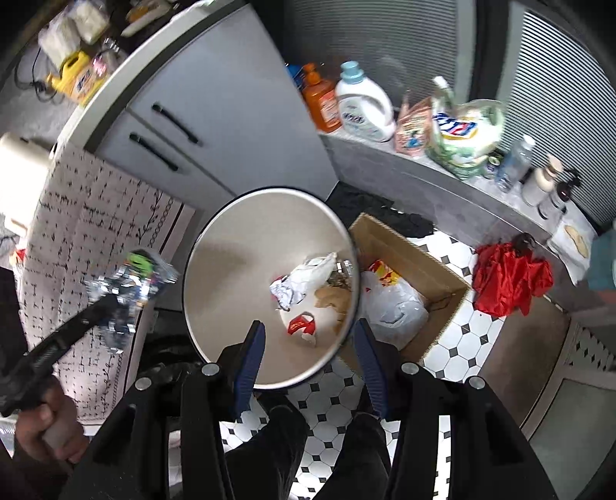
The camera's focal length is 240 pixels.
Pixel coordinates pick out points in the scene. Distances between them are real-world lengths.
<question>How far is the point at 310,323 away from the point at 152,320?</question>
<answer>0.361 m</answer>
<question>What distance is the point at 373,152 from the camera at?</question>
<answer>0.646 m</answer>
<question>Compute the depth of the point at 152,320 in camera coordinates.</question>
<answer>0.445 m</answer>
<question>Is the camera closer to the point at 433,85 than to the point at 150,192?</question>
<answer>no</answer>
